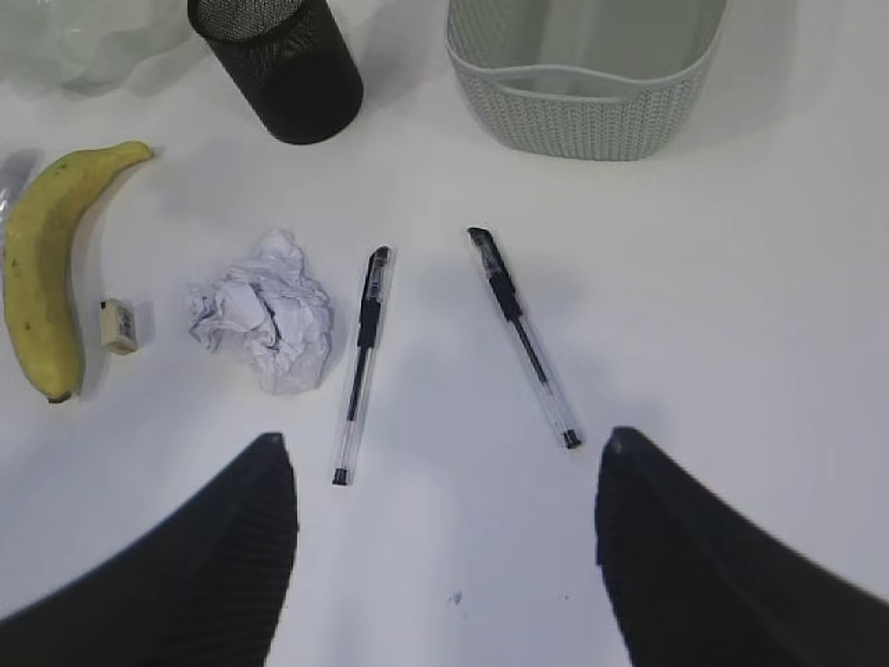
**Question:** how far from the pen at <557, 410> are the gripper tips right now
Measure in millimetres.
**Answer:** 273mm.

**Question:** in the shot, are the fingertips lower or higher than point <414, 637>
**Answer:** Higher.

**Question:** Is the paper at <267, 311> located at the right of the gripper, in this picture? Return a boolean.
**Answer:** False

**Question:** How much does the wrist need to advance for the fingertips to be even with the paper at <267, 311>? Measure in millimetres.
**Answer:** 269mm.

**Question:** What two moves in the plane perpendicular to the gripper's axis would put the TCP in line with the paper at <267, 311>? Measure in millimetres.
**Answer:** Left: 98mm / down: 96mm.

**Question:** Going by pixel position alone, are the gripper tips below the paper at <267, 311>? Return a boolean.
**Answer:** True.

